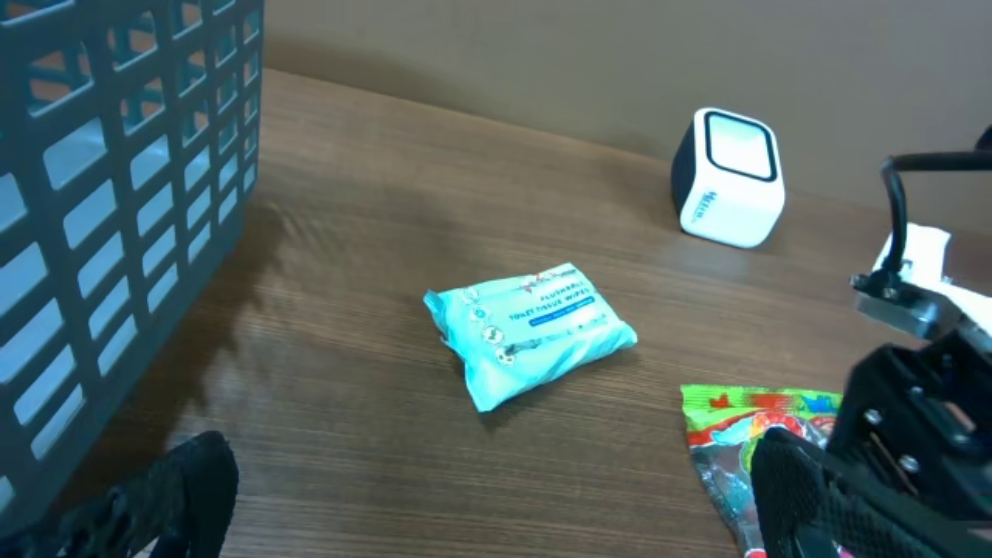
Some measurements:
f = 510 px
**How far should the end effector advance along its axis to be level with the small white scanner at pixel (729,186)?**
Something like 377 millimetres.

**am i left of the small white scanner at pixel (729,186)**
Yes

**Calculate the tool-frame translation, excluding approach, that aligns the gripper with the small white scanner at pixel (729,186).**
The gripper should go 211 millimetres to the right and 52 millimetres down.

